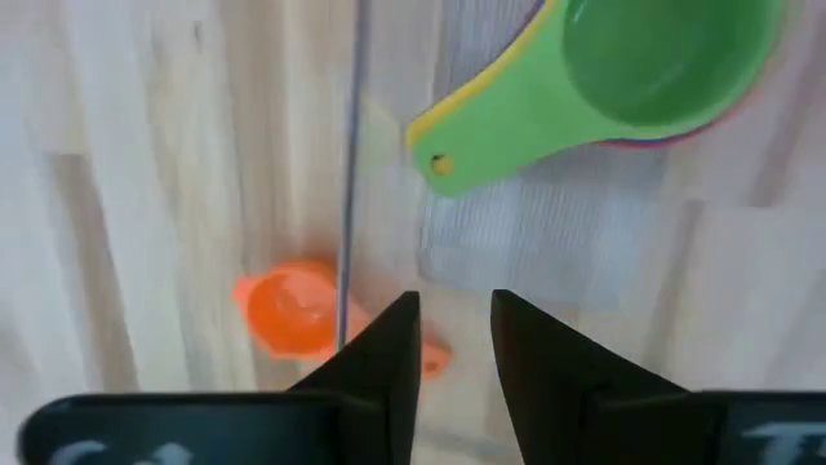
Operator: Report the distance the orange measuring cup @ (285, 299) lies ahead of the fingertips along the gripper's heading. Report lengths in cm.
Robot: 11.6 cm
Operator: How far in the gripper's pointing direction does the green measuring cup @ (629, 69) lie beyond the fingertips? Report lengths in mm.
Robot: 52 mm
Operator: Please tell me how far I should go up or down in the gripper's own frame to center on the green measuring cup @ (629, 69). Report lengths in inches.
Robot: 2.4 in up
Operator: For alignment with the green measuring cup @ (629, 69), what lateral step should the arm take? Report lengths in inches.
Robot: 2.4 in right
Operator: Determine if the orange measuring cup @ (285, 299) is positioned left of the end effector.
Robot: Yes
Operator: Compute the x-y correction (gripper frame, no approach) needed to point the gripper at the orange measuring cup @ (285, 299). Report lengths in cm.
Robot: 8.5 cm left / 5.9 cm down
